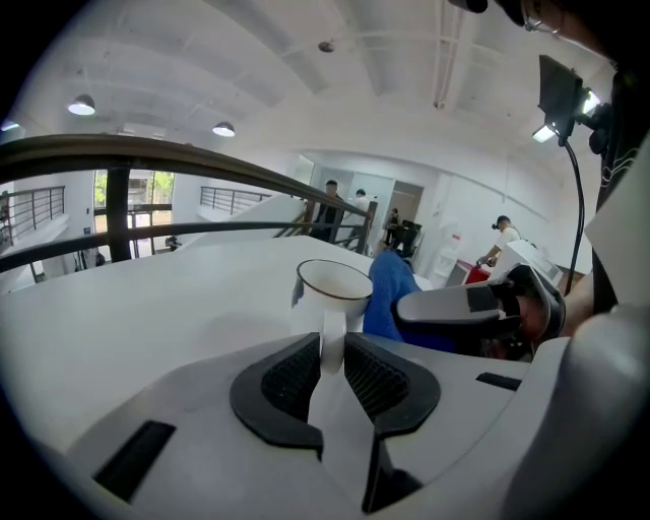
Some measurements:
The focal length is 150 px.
pixel (244, 323) observed depth = 6.9 inches.
pixel (299, 124) depth from viewpoint = 114.2 inches.
closest to lens, pixel (439, 298) or pixel (383, 215) = Pixel (439, 298).
distance from camera to pixel (245, 304) = 8.3 inches.
proximity winner pixel (360, 131) vs pixel (280, 347) = Pixel (280, 347).
pixel (280, 347) distance from pixel (299, 124) = 170.8 inches.
